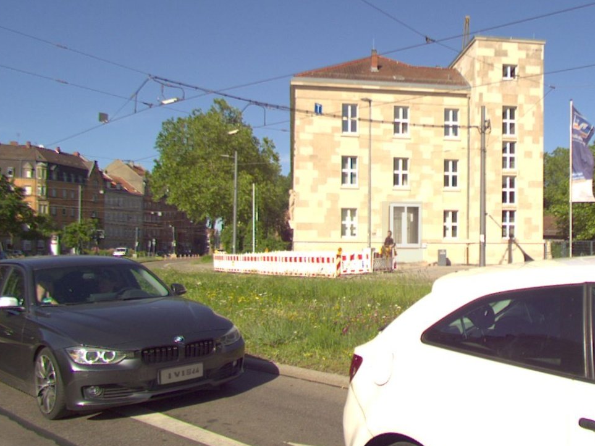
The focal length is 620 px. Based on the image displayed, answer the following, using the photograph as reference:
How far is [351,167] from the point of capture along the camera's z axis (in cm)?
4285

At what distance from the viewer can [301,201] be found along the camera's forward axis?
42.1m

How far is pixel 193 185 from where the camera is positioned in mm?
63297

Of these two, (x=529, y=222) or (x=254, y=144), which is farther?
(x=254, y=144)

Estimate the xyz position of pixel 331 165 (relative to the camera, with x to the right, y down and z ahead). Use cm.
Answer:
(240, -381, 4226)

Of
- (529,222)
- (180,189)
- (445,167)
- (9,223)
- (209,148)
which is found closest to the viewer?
(529,222)

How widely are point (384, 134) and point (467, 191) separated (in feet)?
23.0

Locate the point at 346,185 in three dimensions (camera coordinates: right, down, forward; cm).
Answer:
(343, -256, 4259)

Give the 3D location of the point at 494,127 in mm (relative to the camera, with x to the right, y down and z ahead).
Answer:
(13516, -6415, 41058)

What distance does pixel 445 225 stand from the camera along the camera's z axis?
42.4m

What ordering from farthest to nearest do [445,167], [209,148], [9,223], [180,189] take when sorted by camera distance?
[9,223]
[209,148]
[180,189]
[445,167]

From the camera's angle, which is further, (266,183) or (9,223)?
(9,223)

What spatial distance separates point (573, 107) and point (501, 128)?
59.3 feet

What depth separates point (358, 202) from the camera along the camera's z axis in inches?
1660

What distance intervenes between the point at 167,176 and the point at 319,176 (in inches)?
1041

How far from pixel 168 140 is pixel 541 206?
40466 millimetres

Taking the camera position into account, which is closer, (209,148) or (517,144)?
(517,144)

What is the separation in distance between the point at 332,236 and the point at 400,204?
5.15 m

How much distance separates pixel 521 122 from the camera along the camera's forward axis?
41.1m

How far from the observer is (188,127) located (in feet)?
233

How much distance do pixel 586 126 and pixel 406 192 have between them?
762 inches

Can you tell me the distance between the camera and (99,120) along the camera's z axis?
22440 mm

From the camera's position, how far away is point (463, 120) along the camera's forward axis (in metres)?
42.6
